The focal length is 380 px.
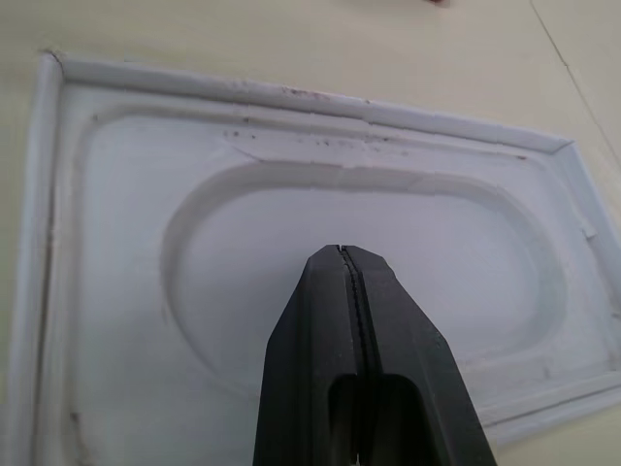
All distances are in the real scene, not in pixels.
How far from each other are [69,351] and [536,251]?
0.147 meters

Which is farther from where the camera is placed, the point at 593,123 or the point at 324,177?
the point at 593,123

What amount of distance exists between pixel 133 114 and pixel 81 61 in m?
0.016

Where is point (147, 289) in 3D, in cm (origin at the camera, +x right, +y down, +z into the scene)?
(-3.5, 1.3, 8.4)

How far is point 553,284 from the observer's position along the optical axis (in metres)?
0.134

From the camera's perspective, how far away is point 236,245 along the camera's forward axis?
9.8 centimetres

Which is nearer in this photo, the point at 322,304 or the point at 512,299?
the point at 322,304

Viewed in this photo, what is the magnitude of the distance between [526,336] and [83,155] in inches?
5.34

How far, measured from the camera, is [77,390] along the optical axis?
72 millimetres

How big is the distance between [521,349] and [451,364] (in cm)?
7.1

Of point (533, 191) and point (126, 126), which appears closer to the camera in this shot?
point (126, 126)

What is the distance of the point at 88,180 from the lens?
8.7 cm

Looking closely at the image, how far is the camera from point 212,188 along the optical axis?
0.098 m

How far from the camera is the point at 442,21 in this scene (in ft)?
0.637

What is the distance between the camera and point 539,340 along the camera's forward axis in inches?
4.76

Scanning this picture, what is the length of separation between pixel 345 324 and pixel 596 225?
0.447 feet

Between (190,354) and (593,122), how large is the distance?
24.8 centimetres

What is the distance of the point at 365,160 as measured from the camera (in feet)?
0.385

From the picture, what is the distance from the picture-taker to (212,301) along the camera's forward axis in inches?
3.58

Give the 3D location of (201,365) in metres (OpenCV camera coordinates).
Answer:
(-0.022, 0.029, 0.082)

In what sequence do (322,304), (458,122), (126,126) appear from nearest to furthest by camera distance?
(322,304)
(126,126)
(458,122)

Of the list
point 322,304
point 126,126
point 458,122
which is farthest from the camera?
point 458,122

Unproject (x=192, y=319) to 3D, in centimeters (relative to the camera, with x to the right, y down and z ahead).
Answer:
(-2.6, 2.0, 8.7)
